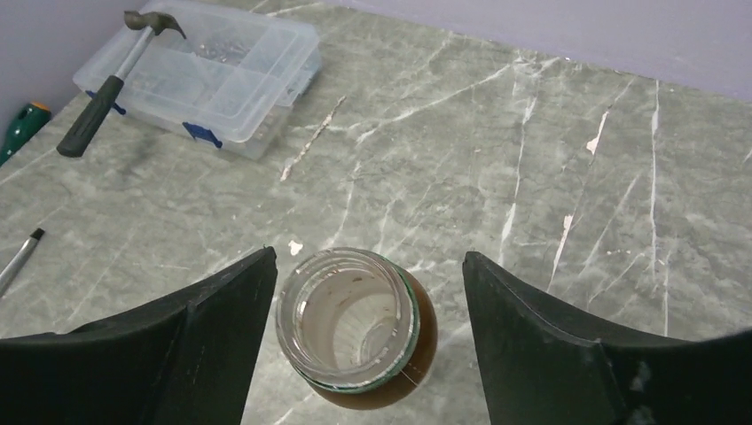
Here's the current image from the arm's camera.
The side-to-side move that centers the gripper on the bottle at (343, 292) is 0.6 centimeters to the left.
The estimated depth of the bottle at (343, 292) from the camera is 11.9 centimeters.
